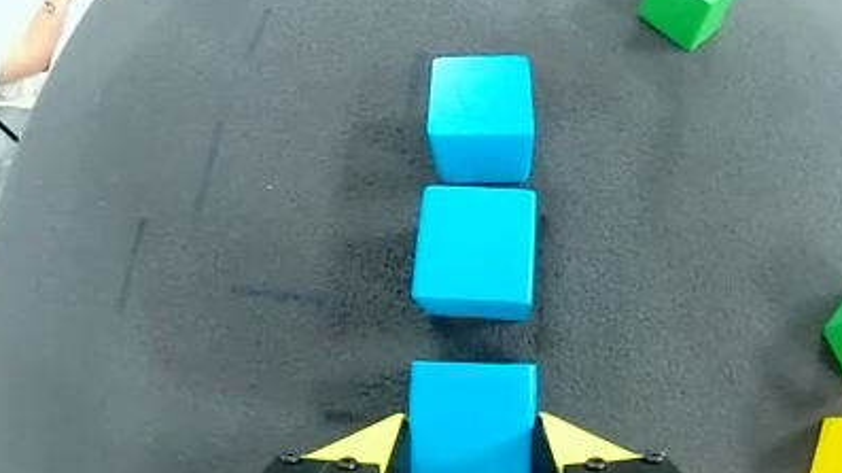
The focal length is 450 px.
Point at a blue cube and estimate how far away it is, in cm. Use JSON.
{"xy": [480, 113], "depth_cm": 12.3}
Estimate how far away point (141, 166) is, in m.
0.163
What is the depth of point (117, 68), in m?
0.189
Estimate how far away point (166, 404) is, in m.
0.131
